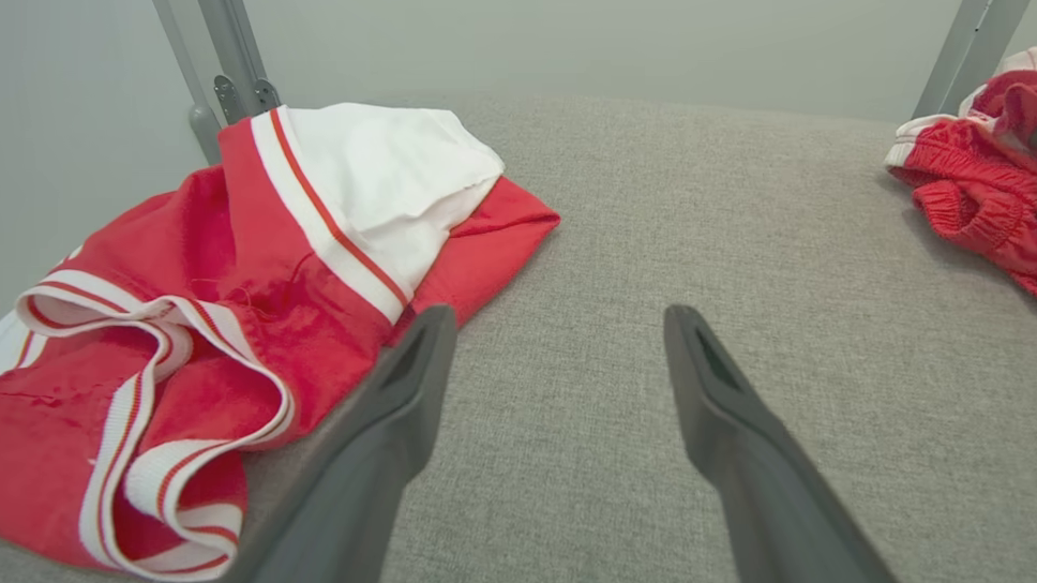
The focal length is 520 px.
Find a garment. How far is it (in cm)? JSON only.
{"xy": [183, 348], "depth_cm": 18.4}
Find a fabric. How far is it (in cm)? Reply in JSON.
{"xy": [1007, 420], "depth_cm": 19.3}
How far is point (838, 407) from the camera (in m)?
0.20
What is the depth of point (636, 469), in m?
0.18
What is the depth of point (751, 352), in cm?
21.9
